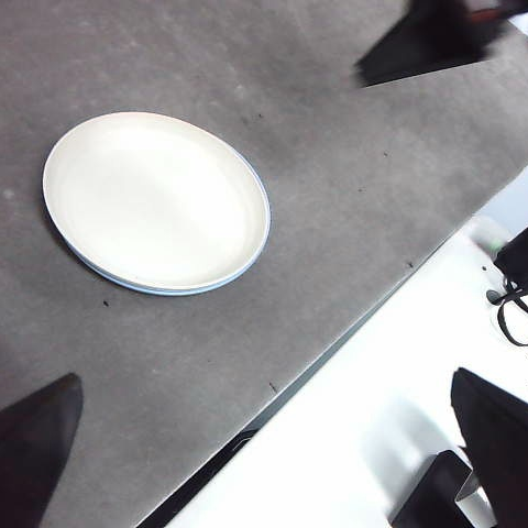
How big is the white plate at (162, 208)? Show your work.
True size ≈ 21.5 cm
Edge pixels: (51, 152), (257, 255)
Size in the image = √((257 − 51)² + (255 − 152)²) = 230 px
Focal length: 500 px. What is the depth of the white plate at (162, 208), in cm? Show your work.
Depth = focal length × true size / size in the image = 500 × 21.5 / 230 = 46.7 cm
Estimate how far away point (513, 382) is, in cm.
50.8
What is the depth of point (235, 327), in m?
0.448
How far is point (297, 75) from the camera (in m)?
0.656
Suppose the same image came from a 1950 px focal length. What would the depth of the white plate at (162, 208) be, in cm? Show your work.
Depth = focal length × true size / size in the image = 1950 × 21.5 / 230 = 182.3 cm
